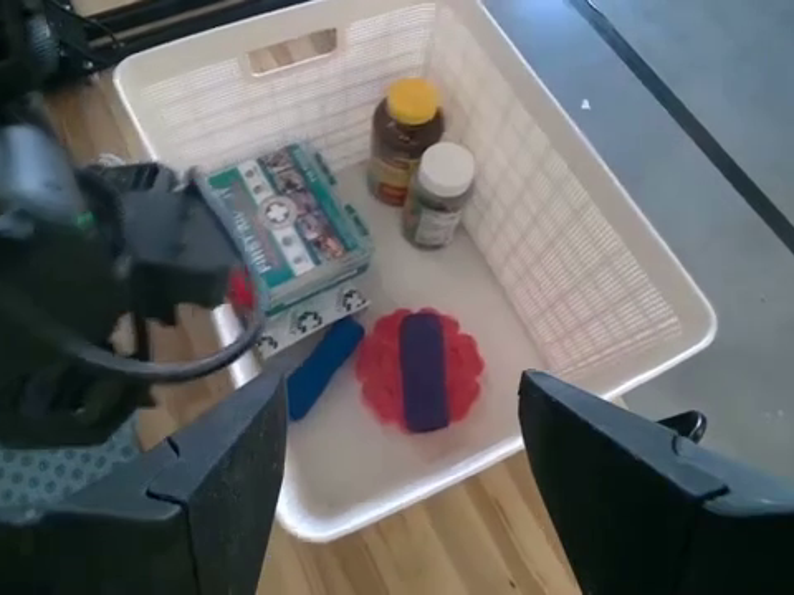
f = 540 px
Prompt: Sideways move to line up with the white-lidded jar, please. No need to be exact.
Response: Roughly 63 mm to the right for the white-lidded jar.

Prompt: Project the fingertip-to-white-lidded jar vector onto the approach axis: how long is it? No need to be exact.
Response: 405 mm forward.

